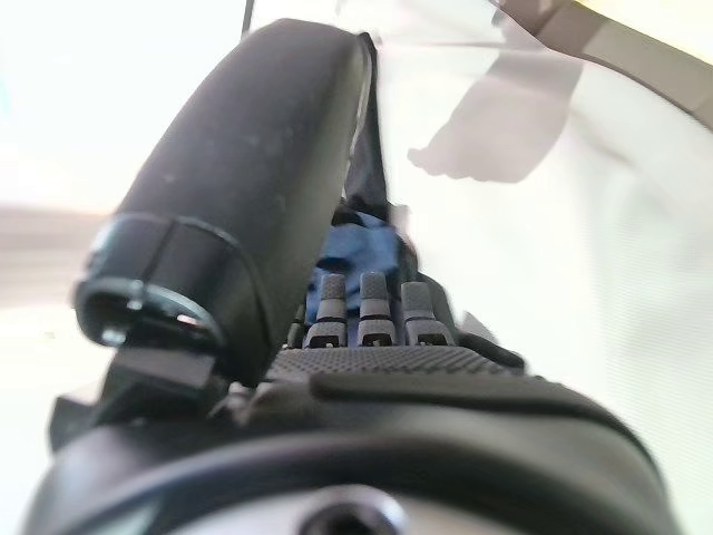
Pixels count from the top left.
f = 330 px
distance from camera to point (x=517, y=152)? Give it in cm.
34.6 cm
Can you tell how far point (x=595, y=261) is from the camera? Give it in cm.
27.7 cm
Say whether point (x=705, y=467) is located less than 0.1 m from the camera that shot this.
no
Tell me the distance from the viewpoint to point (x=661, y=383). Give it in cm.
23.1 cm
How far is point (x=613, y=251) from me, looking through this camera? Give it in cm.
27.3 cm
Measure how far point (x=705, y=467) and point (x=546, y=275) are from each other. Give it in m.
0.157 m
